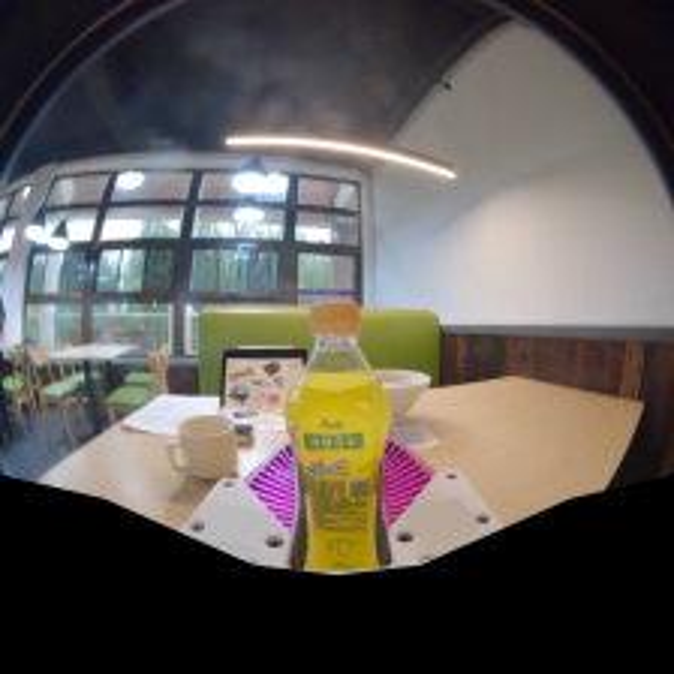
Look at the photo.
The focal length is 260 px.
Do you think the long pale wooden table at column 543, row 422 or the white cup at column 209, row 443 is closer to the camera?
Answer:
white cup
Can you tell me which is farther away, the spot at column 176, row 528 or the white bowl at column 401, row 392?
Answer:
white bowl at column 401, row 392
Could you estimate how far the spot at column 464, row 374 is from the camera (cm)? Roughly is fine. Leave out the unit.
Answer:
129
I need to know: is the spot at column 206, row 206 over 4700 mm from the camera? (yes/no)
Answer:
no
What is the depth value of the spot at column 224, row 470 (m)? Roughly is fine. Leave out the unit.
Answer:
0.29
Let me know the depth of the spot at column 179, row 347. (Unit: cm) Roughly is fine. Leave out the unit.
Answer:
270
